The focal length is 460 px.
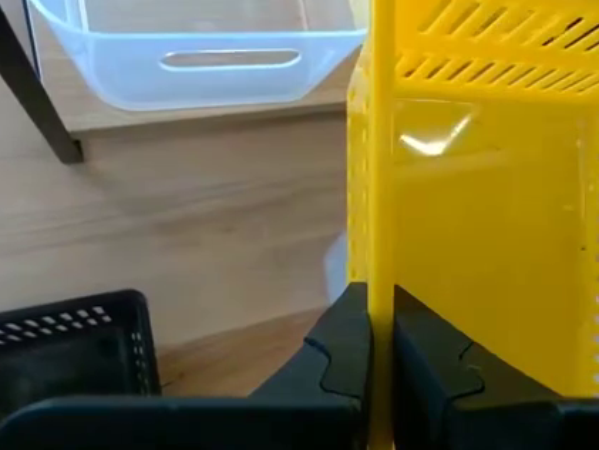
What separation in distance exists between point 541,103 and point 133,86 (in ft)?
0.576

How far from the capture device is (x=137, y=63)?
187mm

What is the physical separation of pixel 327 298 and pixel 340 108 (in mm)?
128

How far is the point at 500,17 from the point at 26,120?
10.31 inches

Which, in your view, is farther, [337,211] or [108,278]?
[337,211]

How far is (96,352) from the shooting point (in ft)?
0.858

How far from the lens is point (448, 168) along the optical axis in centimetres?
17.2

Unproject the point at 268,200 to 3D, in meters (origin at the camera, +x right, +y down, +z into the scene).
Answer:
(-0.020, -0.016, 0.303)

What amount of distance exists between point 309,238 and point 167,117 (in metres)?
0.115

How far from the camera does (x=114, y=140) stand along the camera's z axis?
28.7cm

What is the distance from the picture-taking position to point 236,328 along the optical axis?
0.933 feet

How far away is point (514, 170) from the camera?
6.92 inches

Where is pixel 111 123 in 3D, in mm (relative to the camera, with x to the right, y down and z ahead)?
(-95, -52, 244)

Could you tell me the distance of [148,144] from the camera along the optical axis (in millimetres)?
292

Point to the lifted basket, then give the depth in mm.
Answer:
[565,210], 179 mm

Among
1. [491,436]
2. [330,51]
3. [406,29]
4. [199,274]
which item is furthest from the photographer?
[199,274]

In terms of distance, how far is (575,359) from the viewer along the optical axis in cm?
17.9

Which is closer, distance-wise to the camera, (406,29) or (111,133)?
(406,29)
